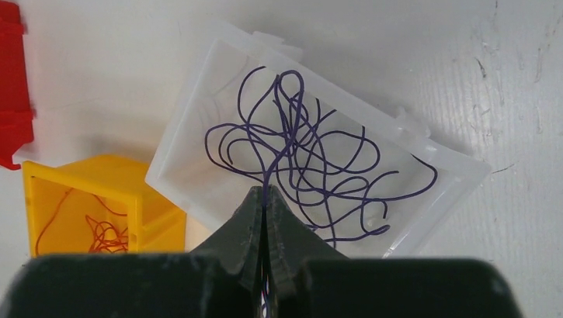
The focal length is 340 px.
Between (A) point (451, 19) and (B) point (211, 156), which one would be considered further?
(B) point (211, 156)

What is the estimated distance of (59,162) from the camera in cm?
35.7

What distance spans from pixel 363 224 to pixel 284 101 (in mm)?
114

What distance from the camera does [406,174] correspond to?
24.4cm

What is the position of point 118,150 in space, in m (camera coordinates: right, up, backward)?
(-0.166, 0.009, -0.326)

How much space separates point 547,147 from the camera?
8.59 inches

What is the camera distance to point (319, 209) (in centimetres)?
27.0

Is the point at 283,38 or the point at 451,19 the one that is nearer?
the point at 451,19

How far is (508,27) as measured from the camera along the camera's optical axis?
0.209m

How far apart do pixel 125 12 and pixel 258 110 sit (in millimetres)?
157

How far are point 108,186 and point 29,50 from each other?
0.215 meters

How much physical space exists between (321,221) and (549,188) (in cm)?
15.3

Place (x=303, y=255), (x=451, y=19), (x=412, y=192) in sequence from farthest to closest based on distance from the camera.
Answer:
(x=412, y=192) > (x=451, y=19) > (x=303, y=255)

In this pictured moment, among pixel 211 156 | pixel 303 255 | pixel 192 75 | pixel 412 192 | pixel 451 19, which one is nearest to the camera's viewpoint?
pixel 303 255

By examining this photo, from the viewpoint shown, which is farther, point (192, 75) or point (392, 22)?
point (392, 22)

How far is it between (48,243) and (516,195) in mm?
372

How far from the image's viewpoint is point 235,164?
0.282 m

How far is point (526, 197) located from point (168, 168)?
0.240 meters

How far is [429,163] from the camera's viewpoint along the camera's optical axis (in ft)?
0.554

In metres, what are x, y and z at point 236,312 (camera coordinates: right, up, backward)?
(-0.007, -0.023, -0.050)

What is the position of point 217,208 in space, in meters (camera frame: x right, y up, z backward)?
(-0.046, -0.034, -0.229)

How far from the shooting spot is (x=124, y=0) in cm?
28.6

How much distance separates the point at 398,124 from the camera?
0.168 meters
